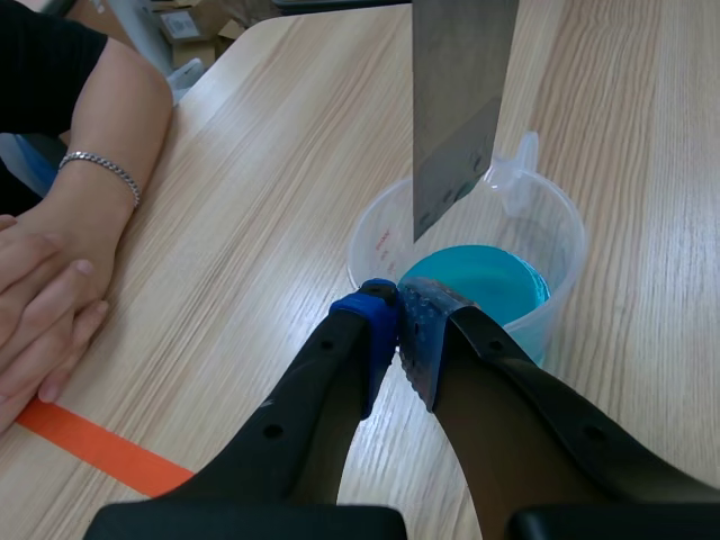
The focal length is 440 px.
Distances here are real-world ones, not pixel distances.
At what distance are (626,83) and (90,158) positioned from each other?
0.432 meters

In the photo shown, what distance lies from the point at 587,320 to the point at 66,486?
0.308 meters

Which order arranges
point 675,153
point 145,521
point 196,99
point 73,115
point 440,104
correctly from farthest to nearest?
point 196,99, point 73,115, point 675,153, point 440,104, point 145,521

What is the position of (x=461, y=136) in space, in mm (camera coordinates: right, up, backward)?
(28, 41, -127)

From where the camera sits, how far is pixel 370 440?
0.740 ft

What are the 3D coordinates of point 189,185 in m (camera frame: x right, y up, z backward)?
(-0.158, 0.086, -0.402)

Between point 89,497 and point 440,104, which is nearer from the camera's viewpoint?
point 440,104

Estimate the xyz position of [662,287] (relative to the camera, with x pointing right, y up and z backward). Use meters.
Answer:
(0.160, -0.004, -0.234)

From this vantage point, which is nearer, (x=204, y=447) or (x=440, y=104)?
(x=440, y=104)

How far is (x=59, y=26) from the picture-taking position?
0.446m

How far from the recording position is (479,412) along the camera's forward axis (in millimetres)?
87

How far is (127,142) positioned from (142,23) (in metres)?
1.647

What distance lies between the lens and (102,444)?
0.265 m

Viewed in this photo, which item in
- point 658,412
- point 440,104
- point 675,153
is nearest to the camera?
point 440,104

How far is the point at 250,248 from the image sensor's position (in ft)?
1.091

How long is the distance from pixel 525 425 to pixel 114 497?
25.6cm

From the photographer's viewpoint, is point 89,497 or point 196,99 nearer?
point 89,497

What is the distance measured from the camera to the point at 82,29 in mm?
464

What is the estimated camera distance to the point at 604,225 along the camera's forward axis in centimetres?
26.6

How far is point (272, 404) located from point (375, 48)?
47.0 centimetres

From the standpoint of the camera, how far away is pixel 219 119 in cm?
46.0

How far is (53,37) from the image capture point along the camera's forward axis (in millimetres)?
435

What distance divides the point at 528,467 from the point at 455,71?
0.290ft
